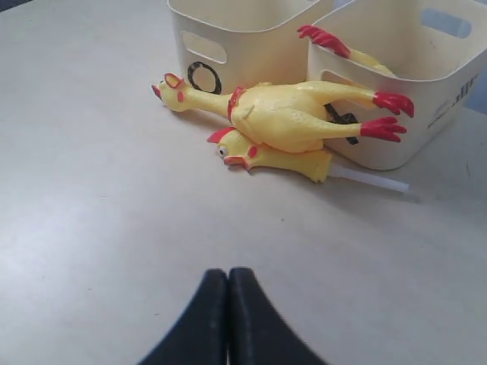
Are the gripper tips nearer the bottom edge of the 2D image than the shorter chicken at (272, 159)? Yes.
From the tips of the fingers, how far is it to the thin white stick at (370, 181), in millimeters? Measured from the fingertips, the thin white stick at (370, 181) is 439 mm away.
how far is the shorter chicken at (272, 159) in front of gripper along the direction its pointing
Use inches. Measured along the approach axis, the fingertips are short of the shorter chicken at (272, 159) by 16.4 in.
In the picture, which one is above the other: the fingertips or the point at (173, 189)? The point at (173, 189) appears above the fingertips in the picture.
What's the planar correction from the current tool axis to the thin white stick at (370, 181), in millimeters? The in-plane displacement from the gripper axis to the thin white stick at (370, 181) amounts to 181 mm right and 103 mm down.
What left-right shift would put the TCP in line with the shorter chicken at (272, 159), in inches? Lining my fingers up with the shorter chicken at (272, 159) takes a sideways move of 2.5 in right.
